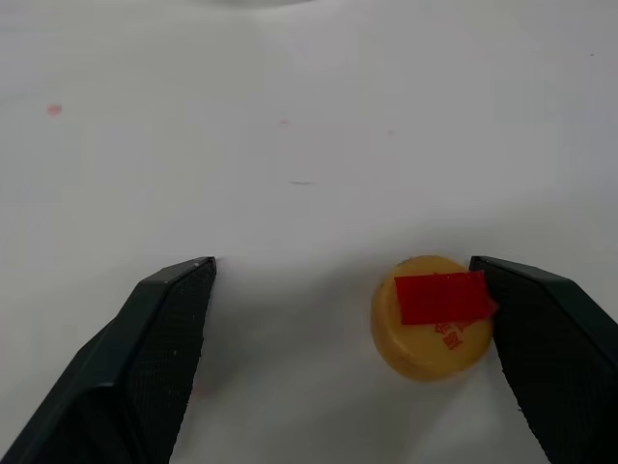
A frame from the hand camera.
Question: How far is it from the surface at (182, 296) over to the yellow cap located at (415, 350)?
Answer: About 5.3 cm

Question: Given 20 cm, is the surface at (411, 338) nearer the camera than that? (Y/N)
Answer: Y

Question: What is the Euclidean distance between the surface at (481, 329) and the surface at (411, 338)?
Answer: About 1.7 cm

Question: Give the depth of the surface at (277, 421) relative to the camera.
Answer: About 8.8 cm

